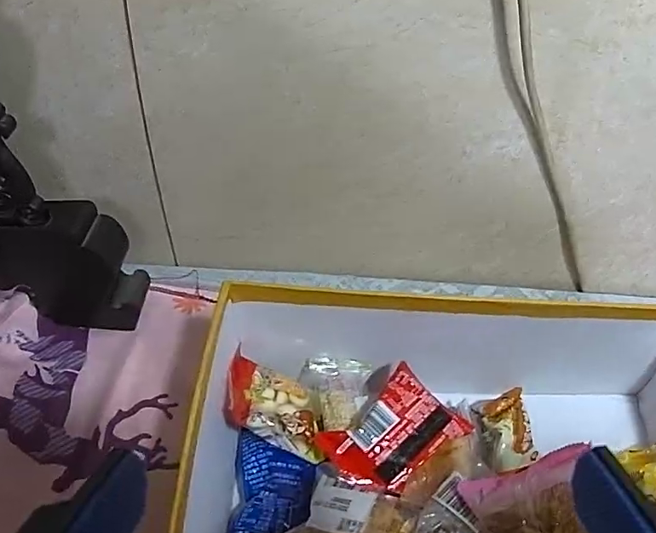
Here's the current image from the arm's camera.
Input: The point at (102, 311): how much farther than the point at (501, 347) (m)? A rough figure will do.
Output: 0.08 metres farther.
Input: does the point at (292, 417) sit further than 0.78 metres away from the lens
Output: nope
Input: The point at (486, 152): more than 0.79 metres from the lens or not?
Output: nope
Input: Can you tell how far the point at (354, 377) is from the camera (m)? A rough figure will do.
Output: 0.35 metres from the camera.
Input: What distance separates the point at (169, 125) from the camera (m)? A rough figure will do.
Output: Close to 0.38 metres.
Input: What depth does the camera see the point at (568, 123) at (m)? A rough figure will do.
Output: Its depth is about 0.36 metres.
